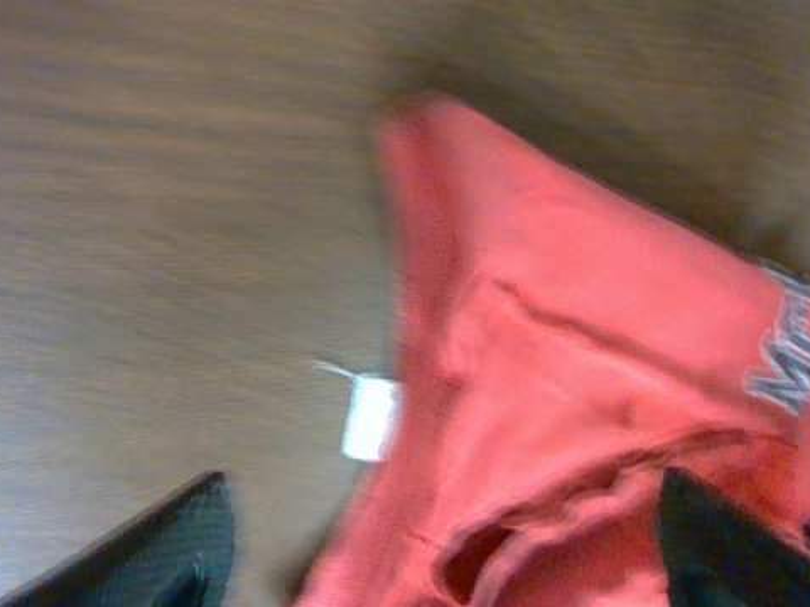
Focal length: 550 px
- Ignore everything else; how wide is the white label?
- 0.016 m
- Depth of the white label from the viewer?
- 0.187 m
